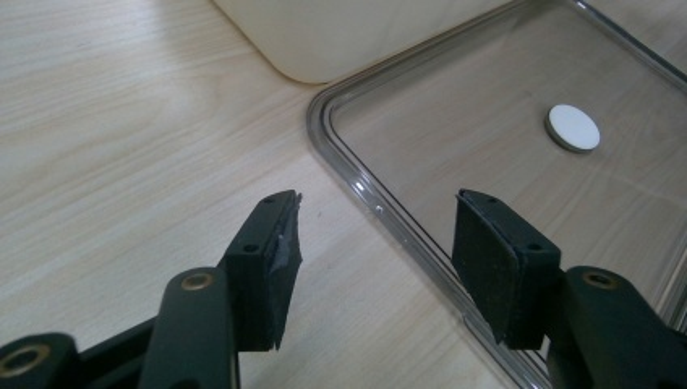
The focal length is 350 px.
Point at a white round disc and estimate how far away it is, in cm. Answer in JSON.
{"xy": [574, 130], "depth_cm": 22.2}
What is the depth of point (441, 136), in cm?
20.0
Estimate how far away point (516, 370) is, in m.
0.145
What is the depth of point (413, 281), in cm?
15.5
